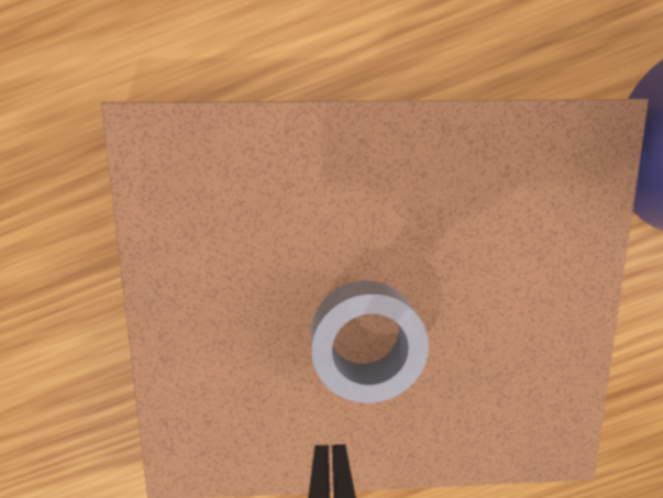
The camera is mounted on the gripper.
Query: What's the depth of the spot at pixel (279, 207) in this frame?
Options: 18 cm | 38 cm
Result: 18 cm
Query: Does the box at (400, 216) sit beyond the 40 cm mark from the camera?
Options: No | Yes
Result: No
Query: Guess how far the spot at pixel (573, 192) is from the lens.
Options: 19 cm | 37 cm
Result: 19 cm
